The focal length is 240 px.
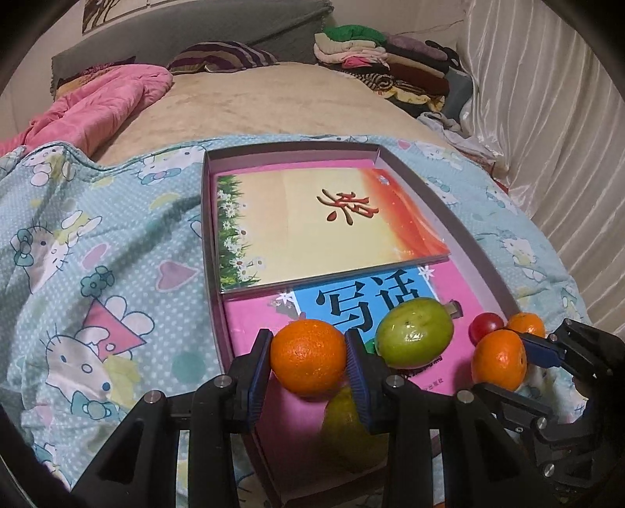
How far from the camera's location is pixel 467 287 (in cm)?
19.2

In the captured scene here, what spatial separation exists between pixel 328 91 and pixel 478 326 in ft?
2.484

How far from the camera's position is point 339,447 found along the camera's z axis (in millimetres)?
85

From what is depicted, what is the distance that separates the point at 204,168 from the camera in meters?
0.193

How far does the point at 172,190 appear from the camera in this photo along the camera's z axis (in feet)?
0.692

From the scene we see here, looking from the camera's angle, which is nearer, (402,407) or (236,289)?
(402,407)

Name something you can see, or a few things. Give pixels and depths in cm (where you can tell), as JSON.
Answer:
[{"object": "blue cartoon-print blanket", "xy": [98, 242]}, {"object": "shallow purple box", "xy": [293, 151], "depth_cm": 25.1}]

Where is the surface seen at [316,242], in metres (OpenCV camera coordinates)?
(0.005, -0.024, 0.184)

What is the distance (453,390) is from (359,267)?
117mm

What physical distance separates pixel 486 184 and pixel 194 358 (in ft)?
1.704

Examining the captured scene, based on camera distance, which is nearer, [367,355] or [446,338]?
[367,355]

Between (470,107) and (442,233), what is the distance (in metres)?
1.694

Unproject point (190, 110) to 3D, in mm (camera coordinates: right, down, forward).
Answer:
(-269, -366, 395)

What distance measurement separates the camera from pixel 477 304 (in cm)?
18.2

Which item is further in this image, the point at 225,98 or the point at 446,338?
the point at 225,98

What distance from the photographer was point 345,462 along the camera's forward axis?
8.5 centimetres

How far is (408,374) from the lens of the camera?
140 millimetres

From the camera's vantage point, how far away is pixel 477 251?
0.189 metres
